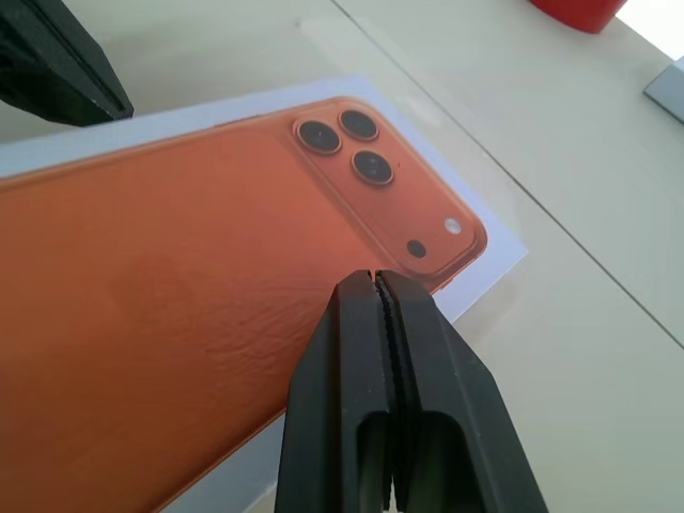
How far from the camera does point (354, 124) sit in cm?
14.6

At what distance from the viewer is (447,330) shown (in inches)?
2.82

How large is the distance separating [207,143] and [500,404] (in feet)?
0.32

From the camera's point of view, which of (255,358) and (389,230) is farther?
(389,230)

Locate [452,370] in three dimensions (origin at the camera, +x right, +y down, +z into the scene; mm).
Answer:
(17, 17, 62)

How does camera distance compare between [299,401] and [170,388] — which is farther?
[170,388]

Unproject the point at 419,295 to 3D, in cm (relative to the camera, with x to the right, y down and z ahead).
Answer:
(1.5, 0.7, 7.8)

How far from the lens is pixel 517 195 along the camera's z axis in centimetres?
21.9

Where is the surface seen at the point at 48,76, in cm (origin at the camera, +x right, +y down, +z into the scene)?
(-7.1, -4.4, 10.3)

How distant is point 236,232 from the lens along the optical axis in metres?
0.10

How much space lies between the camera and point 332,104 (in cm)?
15.0

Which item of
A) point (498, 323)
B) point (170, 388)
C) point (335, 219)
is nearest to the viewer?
point (170, 388)

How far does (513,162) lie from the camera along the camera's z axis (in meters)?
0.23

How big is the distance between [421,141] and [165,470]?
0.433 feet

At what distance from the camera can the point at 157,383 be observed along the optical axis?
8.0 cm

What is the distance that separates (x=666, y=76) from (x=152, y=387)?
0.46m

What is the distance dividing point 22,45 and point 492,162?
205mm

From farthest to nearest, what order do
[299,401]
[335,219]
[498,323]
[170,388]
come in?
[498,323]
[335,219]
[170,388]
[299,401]

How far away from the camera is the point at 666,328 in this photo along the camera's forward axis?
0.20 metres

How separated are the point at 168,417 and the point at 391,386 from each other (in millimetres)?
43

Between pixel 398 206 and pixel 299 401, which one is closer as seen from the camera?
pixel 299 401

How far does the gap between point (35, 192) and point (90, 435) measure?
5.4 cm

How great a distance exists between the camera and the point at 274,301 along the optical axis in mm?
97
